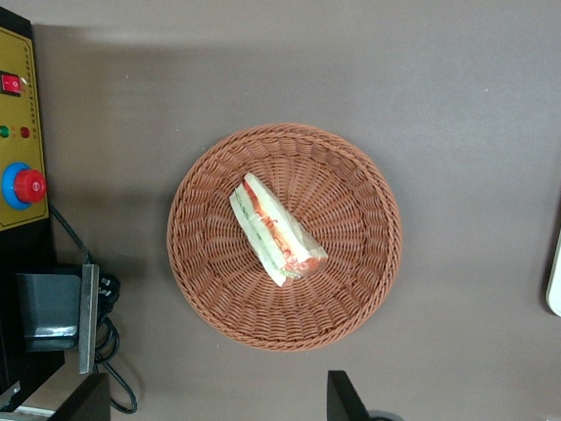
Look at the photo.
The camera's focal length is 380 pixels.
depth of the spot at pixel [106, 75]
Give it in centimeters. A rough figure will do.
Answer:
51
Using depth, how far is the spot at pixel [56, 196] from the spot at pixel [287, 416] (centimeters)? A rough figure will do.
Answer:
48
Give me the depth of the spot at pixel [287, 416]. Give it in centimeters. A rough figure will do.
Answer:
58
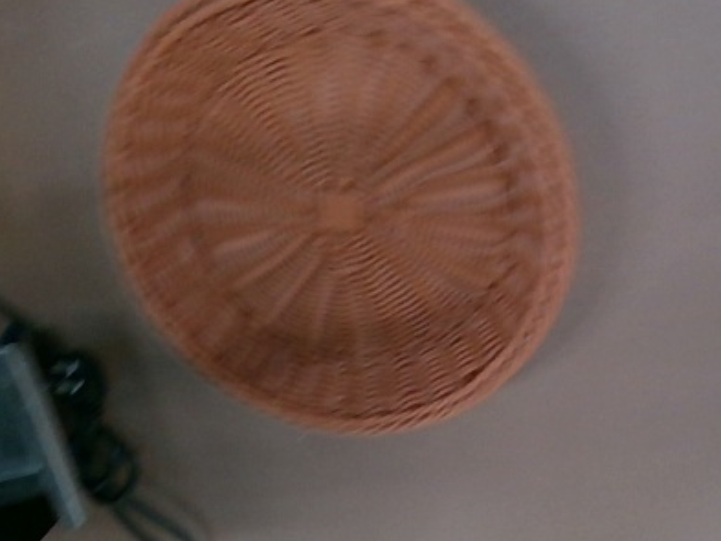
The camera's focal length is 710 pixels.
depth of the spot at pixel [714, 501]
Give it in centimeters. A rough figure will do.
Answer:
51
Using depth, how far is the spot at pixel [28, 433] from the spot at pixel [714, 501] (centimeters)? A rough figure will do.
Answer:
52
Give me the depth of the spot at pixel [665, 263]. Give it in centimeters. A rough figure will do.
Answer:
46
